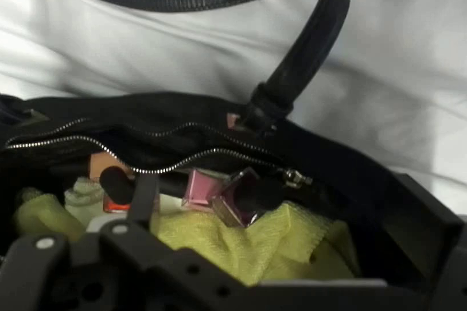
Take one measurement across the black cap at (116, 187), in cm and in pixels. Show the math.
Real size ≈ 2.0 cm
Edges: (107, 197), (128, 175)
Apparent size = √((128 − 107)² + (197 − 175)²) = 30 px
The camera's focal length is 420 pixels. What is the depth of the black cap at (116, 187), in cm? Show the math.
Depth = focal length × real size ÷ apparent size = 420 × 2.0 ÷ 30 = 28.0 cm
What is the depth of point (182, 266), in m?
0.092
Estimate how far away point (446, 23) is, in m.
0.245
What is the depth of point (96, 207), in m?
0.331
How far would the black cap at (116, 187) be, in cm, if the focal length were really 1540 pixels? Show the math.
Depth = focal length × real size ÷ apparent size = 1540 × 2.0 ÷ 30 = 102.7 cm
